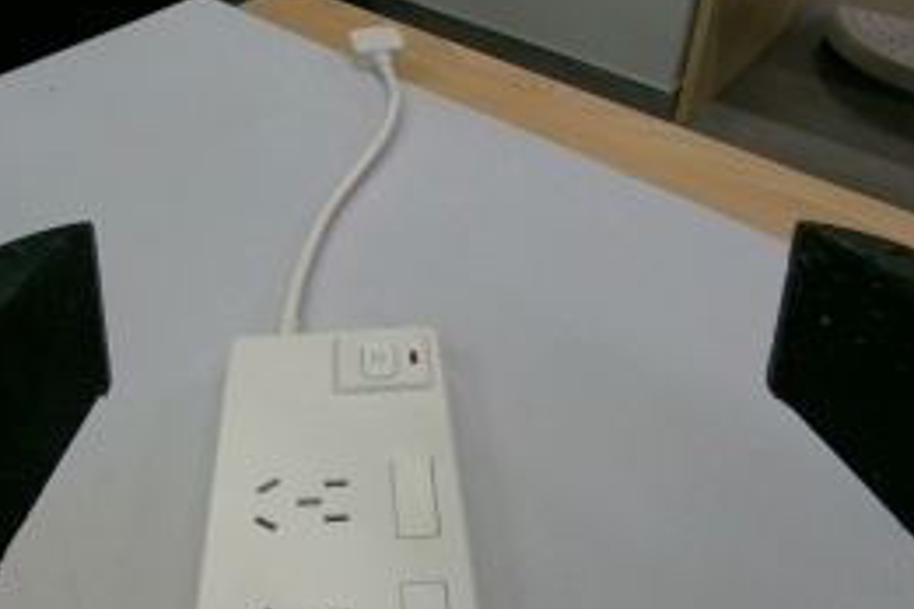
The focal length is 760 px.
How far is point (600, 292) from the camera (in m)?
0.359
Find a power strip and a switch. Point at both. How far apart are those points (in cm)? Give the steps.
Power strip: at (337, 544), depth ~ 24.2 cm
Switch: at (414, 498), depth ~ 25.2 cm
Offset across the image ~ 2.7 cm
Depth offset = 25.2 - 24.2 = 1.0 cm
Straight-line distance = sqrt(offset across the image**2 + depth offset**2) = sqrt(2.7**2 + 1.0**2) = 2.9 cm
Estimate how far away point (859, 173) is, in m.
1.413
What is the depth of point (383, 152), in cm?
45.6
